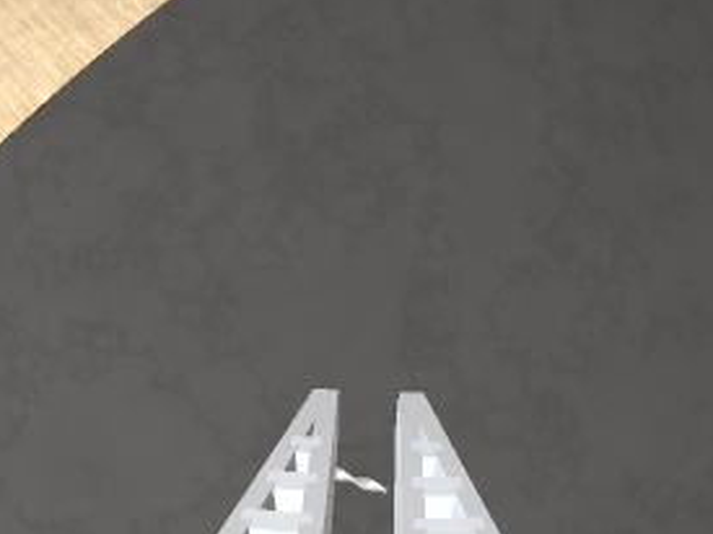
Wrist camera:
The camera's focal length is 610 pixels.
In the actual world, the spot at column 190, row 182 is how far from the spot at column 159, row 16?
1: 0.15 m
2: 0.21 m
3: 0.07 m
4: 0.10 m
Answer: 1: 0.15 m
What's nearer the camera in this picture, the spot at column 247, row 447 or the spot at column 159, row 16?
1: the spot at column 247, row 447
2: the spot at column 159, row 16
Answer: 1: the spot at column 247, row 447
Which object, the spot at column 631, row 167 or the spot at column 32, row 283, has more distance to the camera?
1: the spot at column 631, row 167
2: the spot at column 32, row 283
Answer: 1: the spot at column 631, row 167
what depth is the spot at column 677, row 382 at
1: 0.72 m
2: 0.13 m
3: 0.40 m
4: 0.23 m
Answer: 3: 0.40 m
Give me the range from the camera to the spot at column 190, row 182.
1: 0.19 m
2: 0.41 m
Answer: 2: 0.41 m
